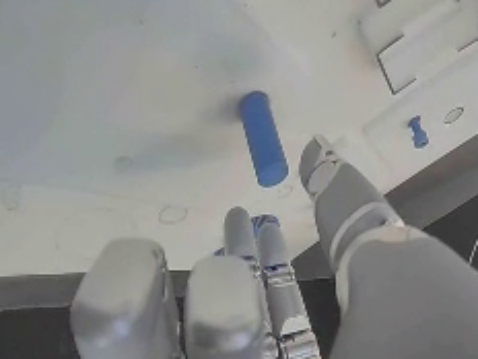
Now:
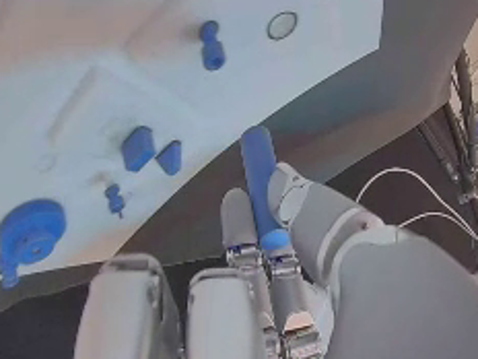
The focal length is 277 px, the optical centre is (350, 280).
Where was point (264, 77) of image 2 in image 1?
[432, 145]
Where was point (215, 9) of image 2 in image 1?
[420, 108]
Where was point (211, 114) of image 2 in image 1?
[393, 169]
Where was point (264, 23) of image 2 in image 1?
[444, 115]
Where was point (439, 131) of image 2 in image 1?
out of view
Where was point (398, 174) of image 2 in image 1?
out of view
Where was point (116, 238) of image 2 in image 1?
[292, 253]
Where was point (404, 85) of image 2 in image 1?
out of view
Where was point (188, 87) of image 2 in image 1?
[389, 153]
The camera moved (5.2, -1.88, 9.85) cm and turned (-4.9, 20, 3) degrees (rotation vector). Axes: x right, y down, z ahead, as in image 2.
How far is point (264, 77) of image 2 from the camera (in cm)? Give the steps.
Same point in image 1: (432, 145)
Lens distortion: too large to triangulate
Depth ~ 19.6 cm
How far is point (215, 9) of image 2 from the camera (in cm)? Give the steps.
Same point in image 1: (420, 108)
Lens distortion: too large to triangulate
Depth ~ 11.3 cm
